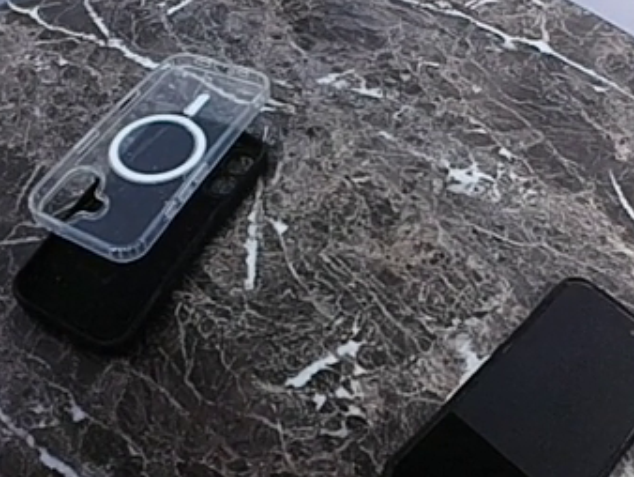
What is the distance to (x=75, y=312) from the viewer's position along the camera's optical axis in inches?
11.33

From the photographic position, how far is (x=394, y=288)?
314 mm

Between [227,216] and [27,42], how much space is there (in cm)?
24.7

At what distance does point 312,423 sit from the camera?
0.886ft

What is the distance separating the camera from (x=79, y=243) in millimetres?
305

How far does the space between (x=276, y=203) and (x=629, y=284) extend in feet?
0.642

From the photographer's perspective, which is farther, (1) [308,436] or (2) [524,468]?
(1) [308,436]

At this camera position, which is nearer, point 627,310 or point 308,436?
point 308,436

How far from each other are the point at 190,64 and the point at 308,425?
0.259m

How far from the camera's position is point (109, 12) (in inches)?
18.29

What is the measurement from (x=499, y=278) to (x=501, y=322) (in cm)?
2.6

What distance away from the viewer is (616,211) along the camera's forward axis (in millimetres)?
348

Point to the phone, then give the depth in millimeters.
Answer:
(537, 429), 255 millimeters

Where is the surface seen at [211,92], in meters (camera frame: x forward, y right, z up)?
(0.383, -0.065, 0.088)

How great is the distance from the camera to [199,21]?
0.453 meters

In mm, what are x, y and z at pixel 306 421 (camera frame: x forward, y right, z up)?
(270, -5, -79)

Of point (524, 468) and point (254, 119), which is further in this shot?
point (254, 119)

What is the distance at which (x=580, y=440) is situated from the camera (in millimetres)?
251
